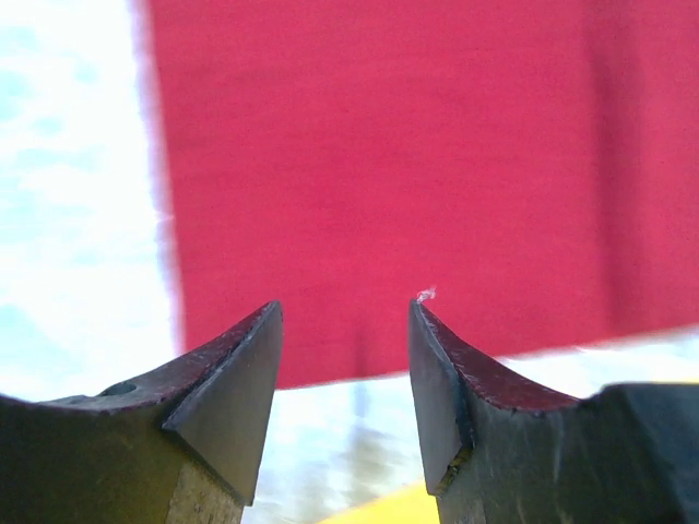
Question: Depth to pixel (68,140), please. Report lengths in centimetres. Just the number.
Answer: 25.2

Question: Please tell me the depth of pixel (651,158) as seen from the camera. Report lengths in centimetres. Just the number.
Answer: 26.9

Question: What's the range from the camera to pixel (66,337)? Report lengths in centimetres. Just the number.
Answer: 26.1

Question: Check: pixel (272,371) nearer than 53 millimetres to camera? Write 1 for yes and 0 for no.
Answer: 0

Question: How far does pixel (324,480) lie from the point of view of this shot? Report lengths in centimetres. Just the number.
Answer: 27.9

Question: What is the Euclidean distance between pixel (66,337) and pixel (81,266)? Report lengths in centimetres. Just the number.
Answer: 4.5

